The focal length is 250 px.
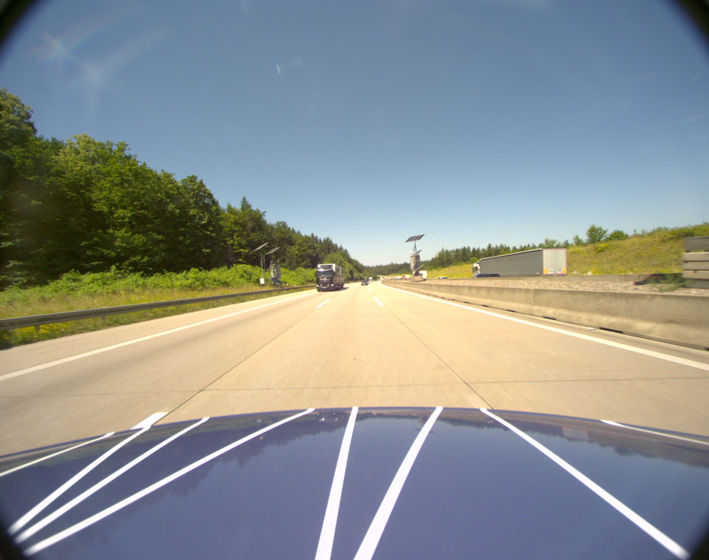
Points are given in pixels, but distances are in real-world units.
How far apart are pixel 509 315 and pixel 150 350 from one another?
12176mm

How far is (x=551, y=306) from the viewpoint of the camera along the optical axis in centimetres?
841

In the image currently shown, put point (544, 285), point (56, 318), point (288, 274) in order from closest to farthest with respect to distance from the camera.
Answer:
1. point (56, 318)
2. point (544, 285)
3. point (288, 274)

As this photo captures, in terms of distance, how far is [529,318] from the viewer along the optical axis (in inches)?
366

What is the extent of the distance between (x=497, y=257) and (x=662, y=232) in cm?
1789

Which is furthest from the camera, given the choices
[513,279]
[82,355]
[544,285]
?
[513,279]

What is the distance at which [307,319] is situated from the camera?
1084 cm

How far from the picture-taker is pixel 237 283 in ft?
91.2

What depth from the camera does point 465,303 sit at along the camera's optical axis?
47.7 feet

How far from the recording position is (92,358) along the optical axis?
5.88m

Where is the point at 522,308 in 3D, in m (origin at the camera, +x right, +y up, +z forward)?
(6.60, -1.01, 9.86)

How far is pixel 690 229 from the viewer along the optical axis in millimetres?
27300

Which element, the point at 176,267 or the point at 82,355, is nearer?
the point at 82,355

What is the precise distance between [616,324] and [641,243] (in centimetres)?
3832

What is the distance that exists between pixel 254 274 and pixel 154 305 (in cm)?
2266

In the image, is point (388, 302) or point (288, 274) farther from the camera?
point (288, 274)

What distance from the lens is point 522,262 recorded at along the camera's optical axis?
2953 centimetres

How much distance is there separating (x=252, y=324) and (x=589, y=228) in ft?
178

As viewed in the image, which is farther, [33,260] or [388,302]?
[33,260]

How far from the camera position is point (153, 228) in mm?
36606

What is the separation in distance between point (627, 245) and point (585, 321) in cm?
3875

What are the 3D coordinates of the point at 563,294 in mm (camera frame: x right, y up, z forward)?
(6652, -372, 7984)

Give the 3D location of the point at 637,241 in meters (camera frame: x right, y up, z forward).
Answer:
(35.84, 5.28, 31.69)
